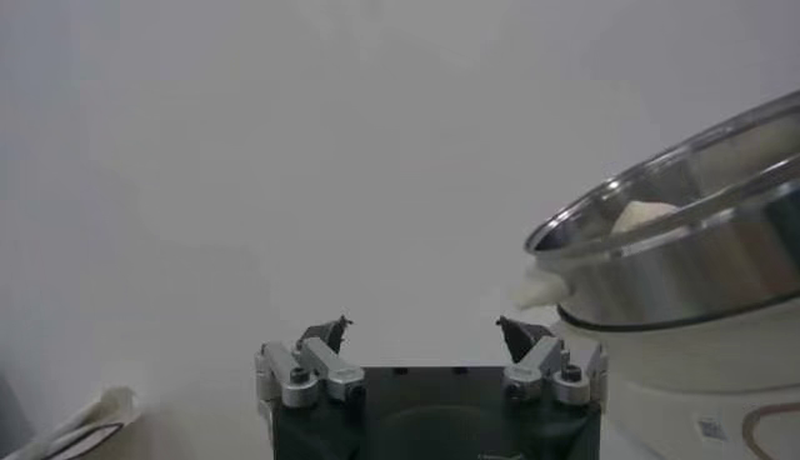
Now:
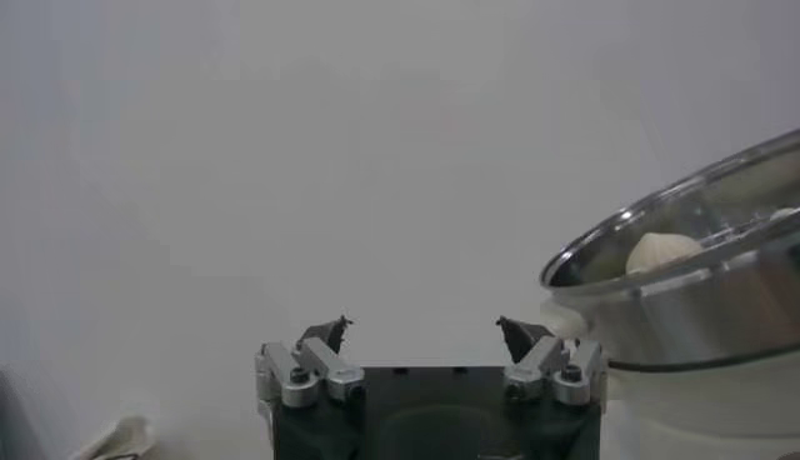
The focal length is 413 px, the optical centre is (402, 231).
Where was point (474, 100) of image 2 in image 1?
[462, 69]
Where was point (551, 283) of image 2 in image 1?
[536, 248]
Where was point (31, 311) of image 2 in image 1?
[11, 284]
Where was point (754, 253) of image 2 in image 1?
[731, 210]
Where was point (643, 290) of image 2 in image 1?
[624, 250]
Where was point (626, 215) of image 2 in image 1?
[614, 185]
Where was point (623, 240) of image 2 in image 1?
[609, 210]
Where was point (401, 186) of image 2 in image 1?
[388, 157]
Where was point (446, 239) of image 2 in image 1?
[434, 211]
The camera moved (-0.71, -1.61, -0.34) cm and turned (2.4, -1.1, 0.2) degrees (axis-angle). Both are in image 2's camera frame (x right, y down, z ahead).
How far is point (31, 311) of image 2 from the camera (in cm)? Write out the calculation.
In image 1: (11, 284)
Lens distortion: small
Corrected for the turn = (11, 284) rotated by (-2.4, 1.1, -0.2) degrees = (24, 302)
Shift in y = 302 − 311 = -9 px, too small to triangulate
Estimated depth ≈ 63.7 cm
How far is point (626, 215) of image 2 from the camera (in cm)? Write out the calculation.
In image 1: (614, 185)
Lens distortion: small
Corrected for the turn = (614, 185) rotated by (-2.4, 1.1, -0.2) degrees = (623, 201)
Shift in y = 201 − 215 = -14 px
Pixels from centre = 201 − 231 = -30 px
Depth = (focal length × move down − pixels from centre × move ahead) / shift = (413 × (-1.61) − (-30) × (-0.34)) / (-14) = (-664.93 − 10.2) / (-14) = -675.13 / (-14) = 48.2 cm
